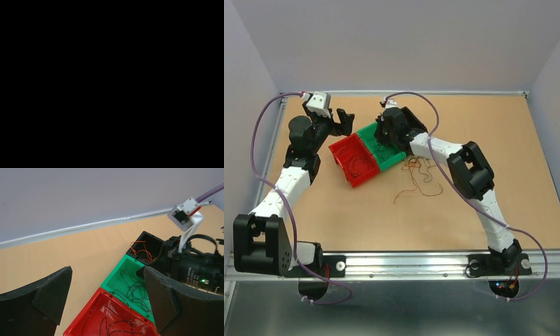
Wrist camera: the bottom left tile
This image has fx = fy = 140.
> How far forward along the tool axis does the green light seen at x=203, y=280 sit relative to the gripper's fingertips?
Looks like 0.015 m.
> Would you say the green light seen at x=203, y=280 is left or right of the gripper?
Hmm, right.
